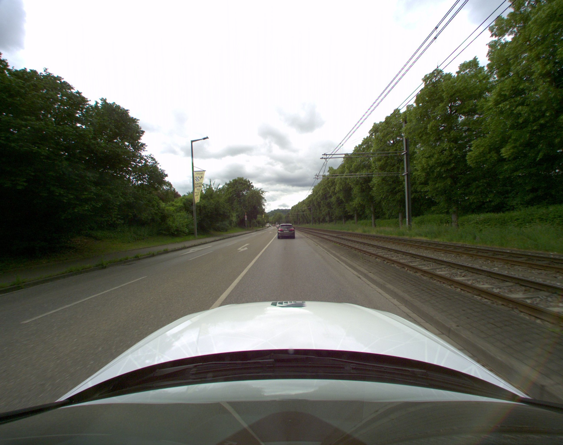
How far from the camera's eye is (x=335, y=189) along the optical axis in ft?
153

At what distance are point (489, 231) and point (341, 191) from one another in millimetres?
31679

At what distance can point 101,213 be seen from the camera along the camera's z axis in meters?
11.0

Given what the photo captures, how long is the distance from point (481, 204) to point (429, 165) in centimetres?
486

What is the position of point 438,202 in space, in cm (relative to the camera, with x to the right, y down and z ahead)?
(1571, -190, 2166)

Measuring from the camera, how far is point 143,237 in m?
17.3

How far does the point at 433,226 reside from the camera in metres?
16.5

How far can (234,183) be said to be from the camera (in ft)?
196

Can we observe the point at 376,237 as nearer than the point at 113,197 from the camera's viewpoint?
No

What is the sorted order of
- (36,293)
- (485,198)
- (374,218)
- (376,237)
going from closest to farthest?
1. (36,293)
2. (485,198)
3. (376,237)
4. (374,218)

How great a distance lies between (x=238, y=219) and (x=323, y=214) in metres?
28.9

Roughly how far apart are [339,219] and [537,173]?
155 ft

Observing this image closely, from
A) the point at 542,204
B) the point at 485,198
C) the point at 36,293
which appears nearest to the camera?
the point at 36,293

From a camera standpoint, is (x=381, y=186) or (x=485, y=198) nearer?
(x=485, y=198)

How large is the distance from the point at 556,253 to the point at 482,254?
198 cm

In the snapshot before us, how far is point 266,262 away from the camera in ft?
26.7

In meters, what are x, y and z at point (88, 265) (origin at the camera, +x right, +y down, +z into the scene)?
(-7.57, 1.69, 8.09)

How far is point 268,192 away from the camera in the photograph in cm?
6204

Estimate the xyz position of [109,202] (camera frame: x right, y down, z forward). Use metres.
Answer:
(-8.76, -0.93, 10.47)

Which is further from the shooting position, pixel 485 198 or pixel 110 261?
pixel 485 198

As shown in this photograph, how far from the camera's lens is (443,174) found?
18.7 meters

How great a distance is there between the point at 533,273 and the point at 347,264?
473 cm

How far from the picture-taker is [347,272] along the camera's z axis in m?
6.39
